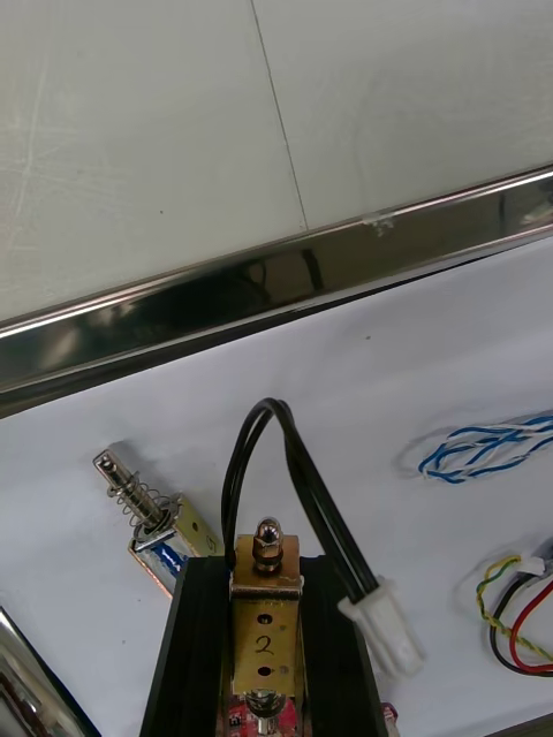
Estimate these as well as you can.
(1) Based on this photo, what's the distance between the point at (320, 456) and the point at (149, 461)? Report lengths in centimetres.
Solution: 4.8 centimeters.
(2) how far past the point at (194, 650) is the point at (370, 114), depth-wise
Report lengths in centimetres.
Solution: 2.7 centimeters.
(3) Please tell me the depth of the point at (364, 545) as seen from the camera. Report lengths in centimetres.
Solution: 14.4 centimeters.
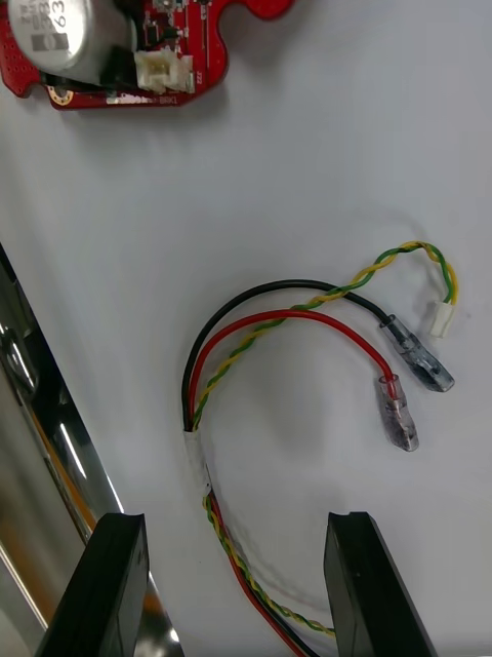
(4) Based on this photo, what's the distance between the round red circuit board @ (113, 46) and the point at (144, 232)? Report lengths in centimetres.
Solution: 4.0 centimeters.
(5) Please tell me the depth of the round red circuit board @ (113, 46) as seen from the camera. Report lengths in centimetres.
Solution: 6.8 centimeters.
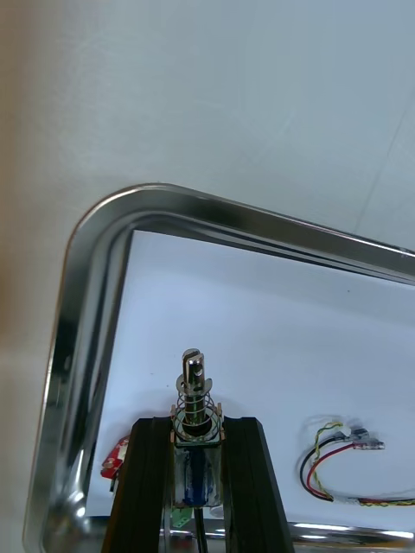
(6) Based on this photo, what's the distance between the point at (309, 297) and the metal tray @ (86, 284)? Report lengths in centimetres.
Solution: 12.3 centimeters.
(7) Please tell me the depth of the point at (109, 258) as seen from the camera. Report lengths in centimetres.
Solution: 15.9 centimeters.
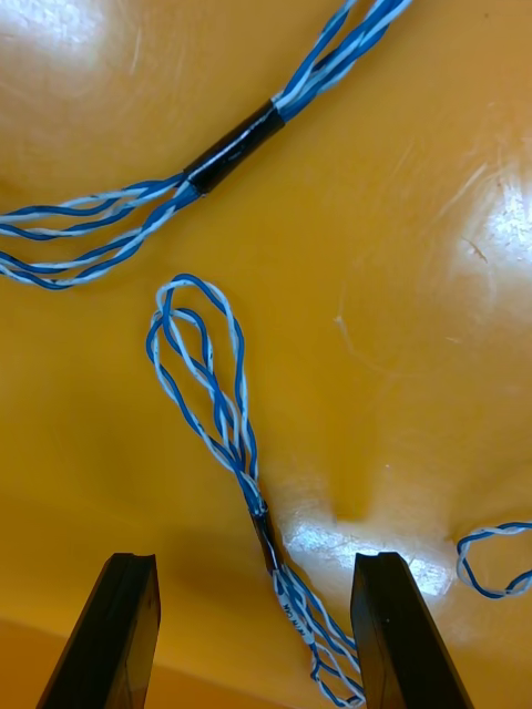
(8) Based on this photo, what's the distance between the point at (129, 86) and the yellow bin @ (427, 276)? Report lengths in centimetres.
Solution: 6.7 centimeters.
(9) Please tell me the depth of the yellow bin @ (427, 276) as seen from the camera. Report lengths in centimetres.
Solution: 8.9 centimeters.
